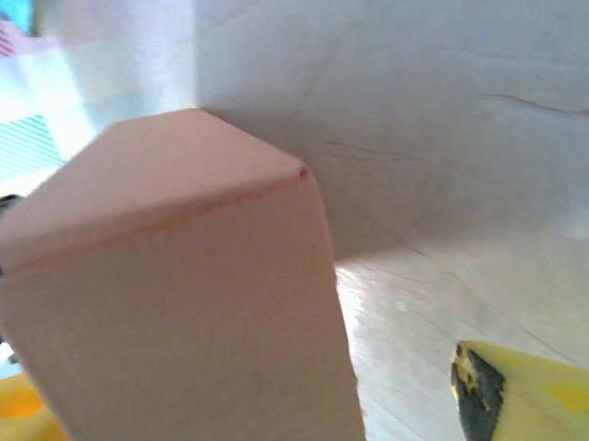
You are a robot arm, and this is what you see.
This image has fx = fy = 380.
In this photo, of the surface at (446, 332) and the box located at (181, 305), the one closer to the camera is the box located at (181, 305).
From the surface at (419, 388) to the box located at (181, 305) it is 11 cm.
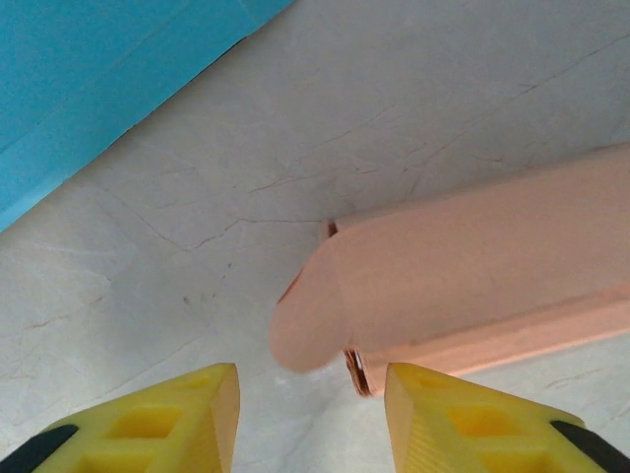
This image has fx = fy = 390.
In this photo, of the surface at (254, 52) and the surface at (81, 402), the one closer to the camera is the surface at (254, 52).
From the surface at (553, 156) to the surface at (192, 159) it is 19 cm.
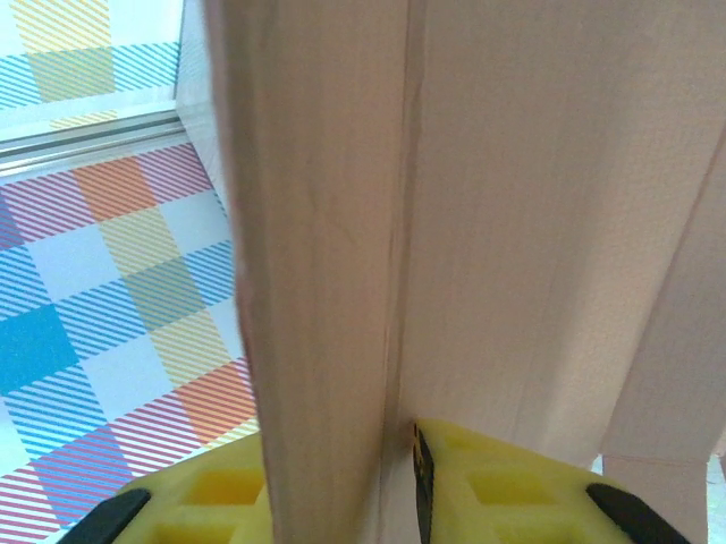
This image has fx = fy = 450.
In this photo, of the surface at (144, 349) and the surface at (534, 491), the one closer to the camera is the surface at (534, 491).
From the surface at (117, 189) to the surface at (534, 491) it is 72 cm.
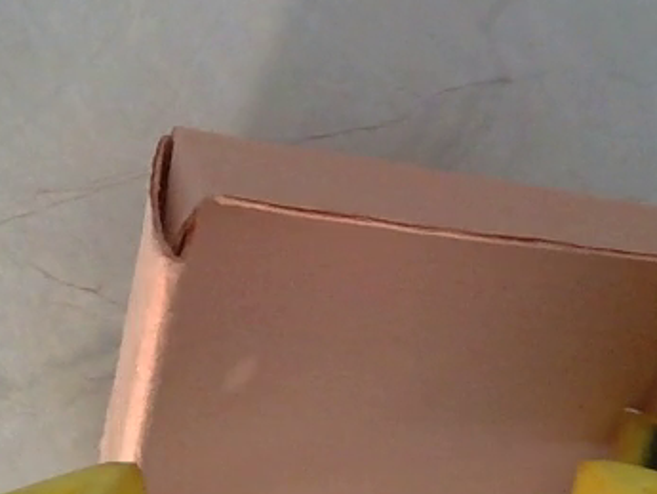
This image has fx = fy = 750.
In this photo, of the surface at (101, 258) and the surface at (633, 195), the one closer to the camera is the surface at (101, 258).
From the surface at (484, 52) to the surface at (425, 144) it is 3 cm.
